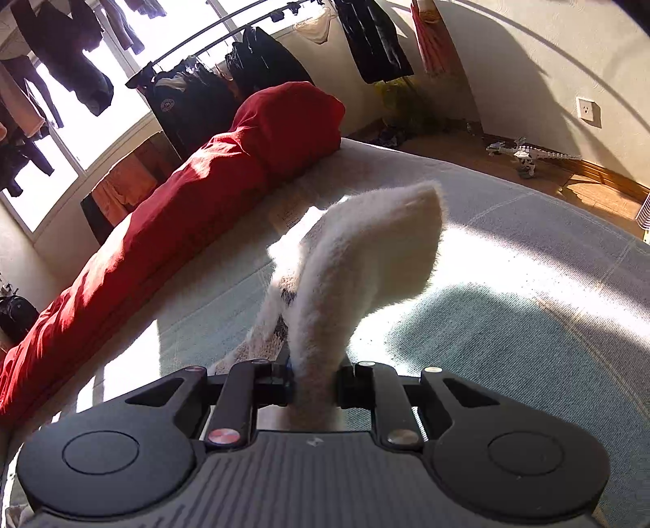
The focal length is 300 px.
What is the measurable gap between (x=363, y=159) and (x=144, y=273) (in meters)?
0.525

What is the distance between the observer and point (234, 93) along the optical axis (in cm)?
161.4

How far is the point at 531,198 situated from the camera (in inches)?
10.91

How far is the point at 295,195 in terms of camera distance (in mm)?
574

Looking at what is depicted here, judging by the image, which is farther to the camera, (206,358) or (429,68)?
(429,68)

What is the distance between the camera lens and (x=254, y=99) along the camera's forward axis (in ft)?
2.019

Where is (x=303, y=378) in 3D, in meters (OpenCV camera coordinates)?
(-0.004, 0.033, 0.099)

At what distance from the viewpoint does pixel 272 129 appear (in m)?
0.570

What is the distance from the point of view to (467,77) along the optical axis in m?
1.095

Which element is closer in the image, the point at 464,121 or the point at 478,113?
the point at 478,113

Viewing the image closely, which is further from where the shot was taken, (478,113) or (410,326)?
(478,113)

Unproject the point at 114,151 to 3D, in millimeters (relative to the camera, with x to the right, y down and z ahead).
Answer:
(-1482, -951, 1746)

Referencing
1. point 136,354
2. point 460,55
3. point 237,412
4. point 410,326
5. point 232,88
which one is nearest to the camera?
point 237,412

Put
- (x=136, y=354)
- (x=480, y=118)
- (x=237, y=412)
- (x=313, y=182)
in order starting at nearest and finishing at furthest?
(x=237, y=412)
(x=136, y=354)
(x=313, y=182)
(x=480, y=118)

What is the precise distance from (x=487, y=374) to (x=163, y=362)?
1.305ft

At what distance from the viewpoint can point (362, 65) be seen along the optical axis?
1.535 m

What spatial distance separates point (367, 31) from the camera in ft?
4.113

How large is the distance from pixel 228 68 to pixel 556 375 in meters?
2.196

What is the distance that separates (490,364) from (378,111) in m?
2.315

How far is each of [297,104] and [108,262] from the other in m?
0.568

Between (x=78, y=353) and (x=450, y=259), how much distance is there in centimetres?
84.8

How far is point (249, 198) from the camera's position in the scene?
62.4 cm

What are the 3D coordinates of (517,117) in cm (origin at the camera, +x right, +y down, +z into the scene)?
(91.2, -72.8, 98.8)
